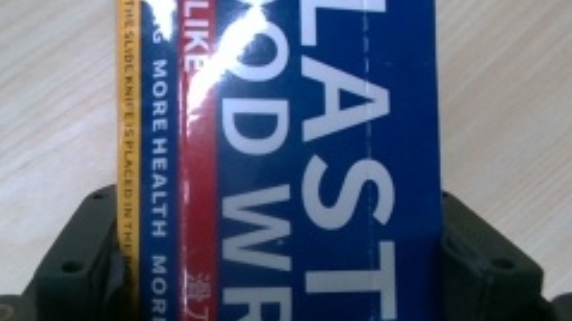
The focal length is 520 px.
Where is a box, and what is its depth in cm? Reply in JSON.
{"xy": [281, 176], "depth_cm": 7.9}
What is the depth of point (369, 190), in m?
0.081
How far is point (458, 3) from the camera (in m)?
0.175
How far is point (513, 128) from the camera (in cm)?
17.6
